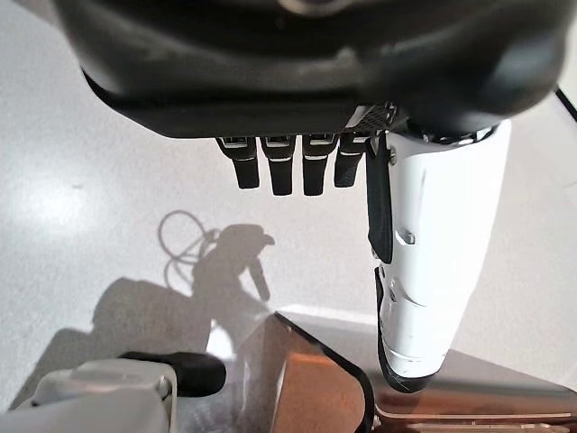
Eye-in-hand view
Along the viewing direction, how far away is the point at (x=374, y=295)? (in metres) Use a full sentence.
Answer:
The distance between the lens and the point at (x=374, y=295) is 0.649m.
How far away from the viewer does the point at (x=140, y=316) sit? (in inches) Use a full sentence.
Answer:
The point at (x=140, y=316) sits 19.6in from the camera.
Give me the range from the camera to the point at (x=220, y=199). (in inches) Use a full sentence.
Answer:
The point at (x=220, y=199) sits 23.8in from the camera.
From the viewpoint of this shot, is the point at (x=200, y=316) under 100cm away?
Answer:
yes
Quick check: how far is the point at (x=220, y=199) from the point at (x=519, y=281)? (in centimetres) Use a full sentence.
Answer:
The vector from the point at (x=220, y=199) to the point at (x=519, y=281) has a length of 82.6cm.
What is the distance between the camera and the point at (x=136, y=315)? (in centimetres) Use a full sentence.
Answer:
Relative to the camera, the point at (x=136, y=315) sits at a depth of 49.6cm.
